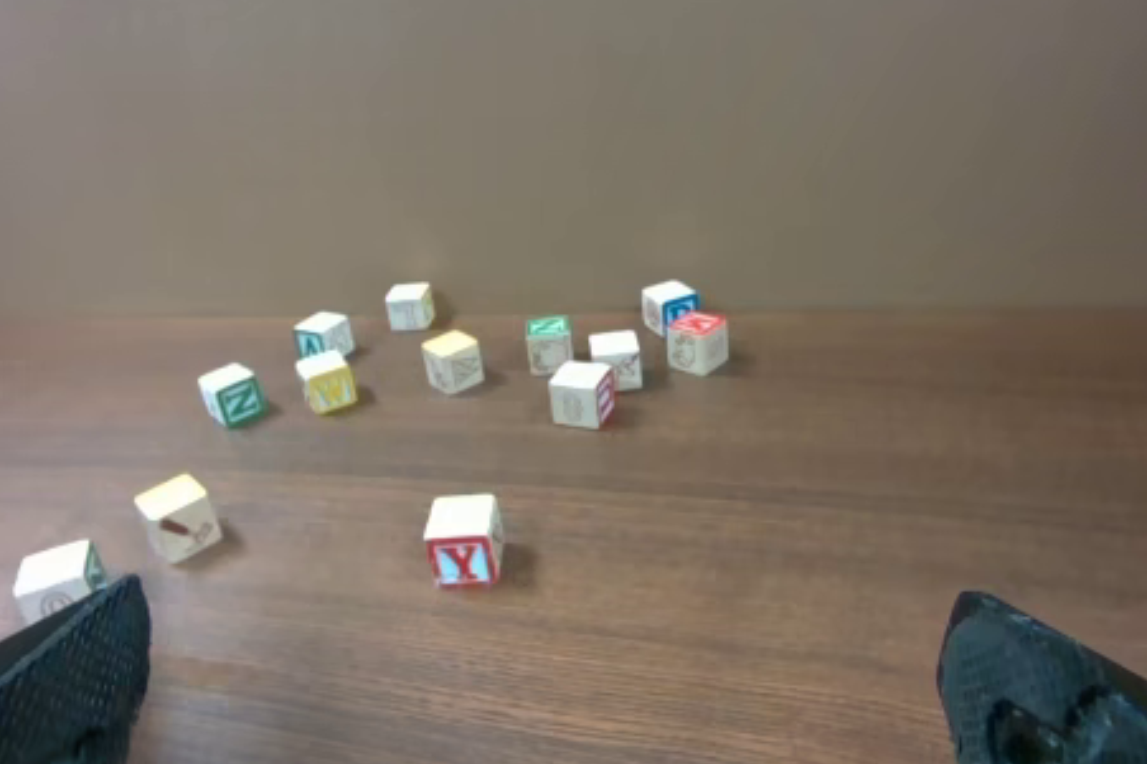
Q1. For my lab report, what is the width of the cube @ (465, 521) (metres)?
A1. 0.035 meters

